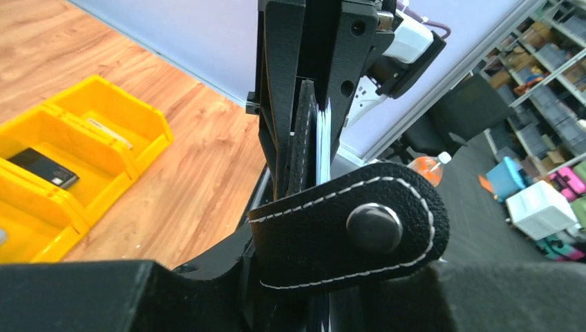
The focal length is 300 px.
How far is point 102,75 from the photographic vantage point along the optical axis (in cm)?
67.0

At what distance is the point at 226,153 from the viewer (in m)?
0.718

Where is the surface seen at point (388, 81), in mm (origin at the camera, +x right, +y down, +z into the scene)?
(156, -150, 514)

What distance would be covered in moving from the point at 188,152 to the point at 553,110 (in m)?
4.972

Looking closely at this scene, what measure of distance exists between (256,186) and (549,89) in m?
5.156

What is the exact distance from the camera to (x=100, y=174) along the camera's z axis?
531 millimetres

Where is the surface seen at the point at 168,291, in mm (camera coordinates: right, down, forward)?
(-18, 17, 40)

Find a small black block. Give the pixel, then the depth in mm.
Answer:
[43,169], 470 mm

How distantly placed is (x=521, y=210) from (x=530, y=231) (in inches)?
9.72

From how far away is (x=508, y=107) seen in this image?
7.105 feet

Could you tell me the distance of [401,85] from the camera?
0.507 metres

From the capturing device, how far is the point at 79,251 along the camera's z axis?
44.9 centimetres

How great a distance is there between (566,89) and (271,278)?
549.2cm

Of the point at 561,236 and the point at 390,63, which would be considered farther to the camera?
the point at 561,236

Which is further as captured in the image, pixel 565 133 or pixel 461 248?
pixel 565 133

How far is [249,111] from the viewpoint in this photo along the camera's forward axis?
22.7cm

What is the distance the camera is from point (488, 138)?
473.2cm

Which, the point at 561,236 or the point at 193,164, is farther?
the point at 561,236
